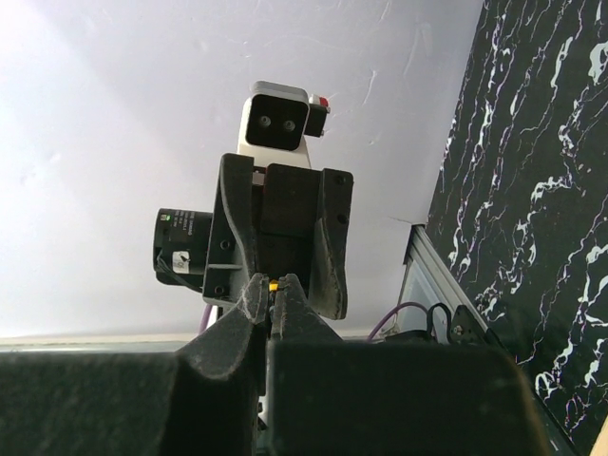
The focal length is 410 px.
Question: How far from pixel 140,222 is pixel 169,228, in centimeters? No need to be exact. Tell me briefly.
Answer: My estimate is 47 cm.

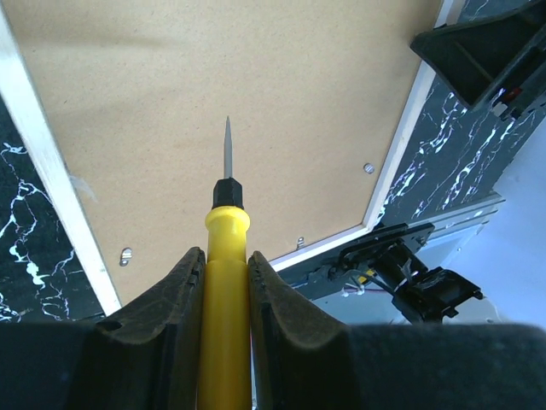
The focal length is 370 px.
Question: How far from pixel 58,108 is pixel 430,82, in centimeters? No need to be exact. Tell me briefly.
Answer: My estimate is 32 cm.

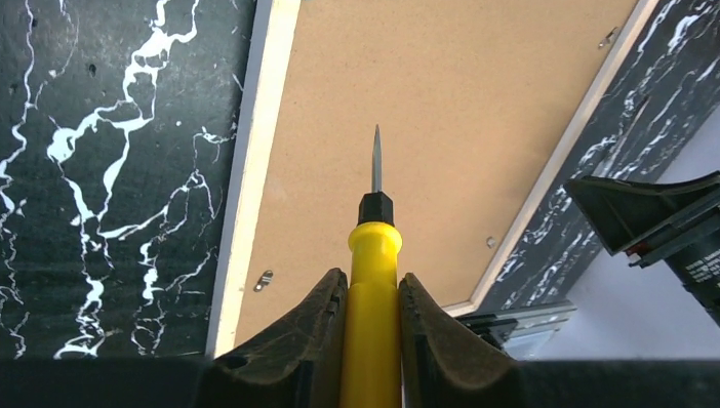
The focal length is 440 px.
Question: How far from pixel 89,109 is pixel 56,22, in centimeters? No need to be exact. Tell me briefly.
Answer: My estimate is 4 cm.

